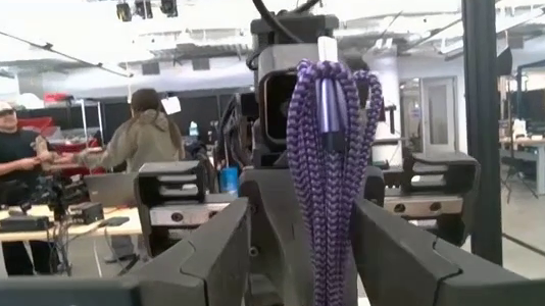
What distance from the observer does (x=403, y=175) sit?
189 mm

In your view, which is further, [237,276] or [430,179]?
[430,179]

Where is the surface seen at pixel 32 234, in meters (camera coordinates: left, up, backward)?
(1.248, -0.421, -1.690)

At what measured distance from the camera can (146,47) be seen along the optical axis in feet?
15.537

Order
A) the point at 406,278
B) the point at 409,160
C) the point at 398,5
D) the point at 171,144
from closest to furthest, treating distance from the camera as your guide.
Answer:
the point at 406,278
the point at 409,160
the point at 171,144
the point at 398,5

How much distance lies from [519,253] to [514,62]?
310.4 centimetres

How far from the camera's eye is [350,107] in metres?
0.098

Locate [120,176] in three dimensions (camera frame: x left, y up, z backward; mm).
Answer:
(984, -156, -2132)

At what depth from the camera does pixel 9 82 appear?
14.639ft

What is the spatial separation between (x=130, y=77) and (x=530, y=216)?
5.415m

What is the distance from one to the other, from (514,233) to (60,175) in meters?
3.959

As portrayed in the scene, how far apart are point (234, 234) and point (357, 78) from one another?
0.214ft

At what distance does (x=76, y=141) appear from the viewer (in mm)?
4379

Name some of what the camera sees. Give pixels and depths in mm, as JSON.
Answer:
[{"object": "silver connector", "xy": [332, 107], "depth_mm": 97}]

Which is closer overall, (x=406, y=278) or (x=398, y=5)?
(x=406, y=278)

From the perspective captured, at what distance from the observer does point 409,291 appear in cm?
7.0

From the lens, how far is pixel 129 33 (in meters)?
4.473

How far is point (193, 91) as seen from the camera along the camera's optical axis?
4.807 meters
